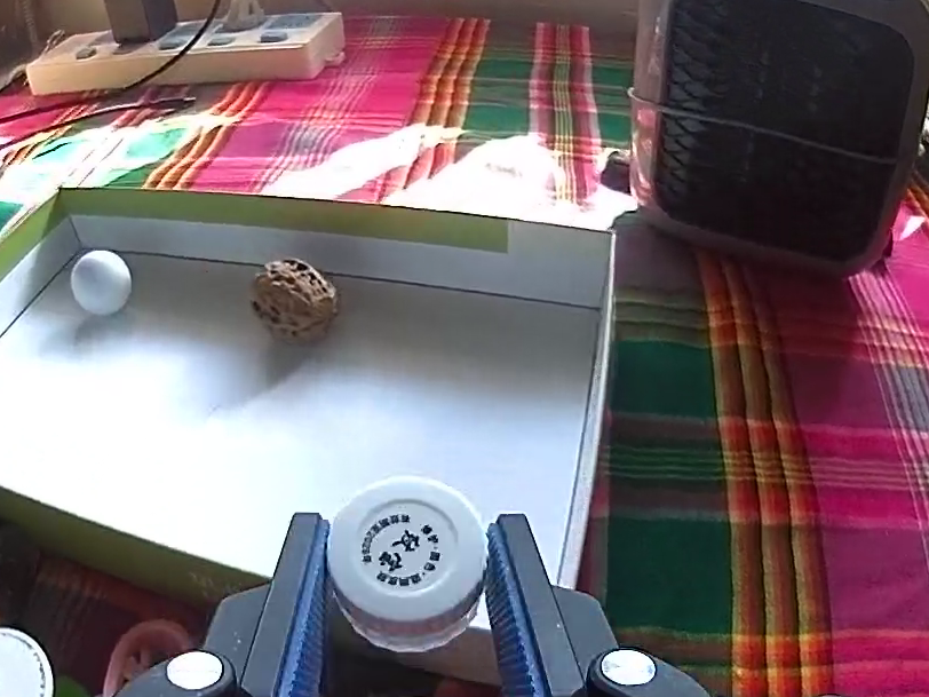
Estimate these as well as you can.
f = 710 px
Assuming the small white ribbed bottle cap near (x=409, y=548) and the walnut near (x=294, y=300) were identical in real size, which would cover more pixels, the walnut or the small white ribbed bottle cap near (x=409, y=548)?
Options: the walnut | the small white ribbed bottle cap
the small white ribbed bottle cap

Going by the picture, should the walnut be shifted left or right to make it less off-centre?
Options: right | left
right

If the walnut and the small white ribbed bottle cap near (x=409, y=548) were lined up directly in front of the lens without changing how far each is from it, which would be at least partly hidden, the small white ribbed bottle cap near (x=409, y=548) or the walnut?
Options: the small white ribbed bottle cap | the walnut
the walnut

